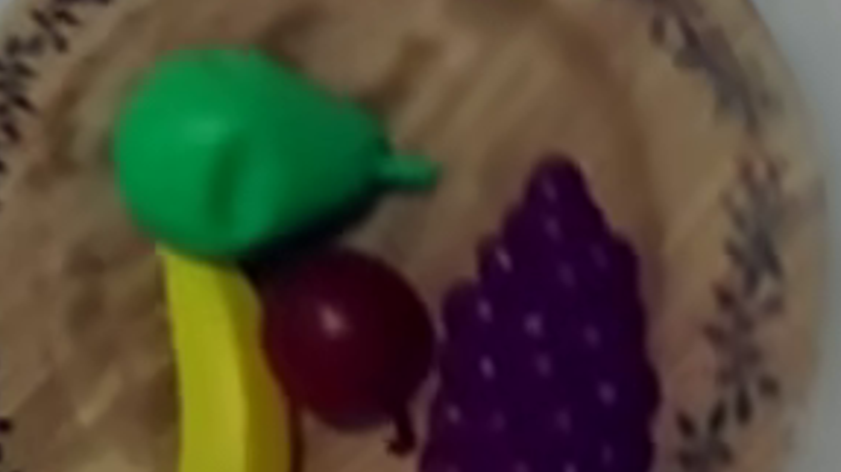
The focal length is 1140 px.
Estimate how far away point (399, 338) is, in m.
0.34
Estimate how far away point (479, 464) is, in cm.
30.4
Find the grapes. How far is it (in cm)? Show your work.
Position in the image: (543, 388)
Endpoints: (435, 387), (654, 408)
Apparent span = sqrt((654 - 435)**2 + (408 - 387)**2) = 220 px
True span ~ 6.3 cm
Depth = focal length * true span / apparent span = 1140 * 6.3 / 220 = 32.6 cm
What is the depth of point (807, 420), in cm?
32.3
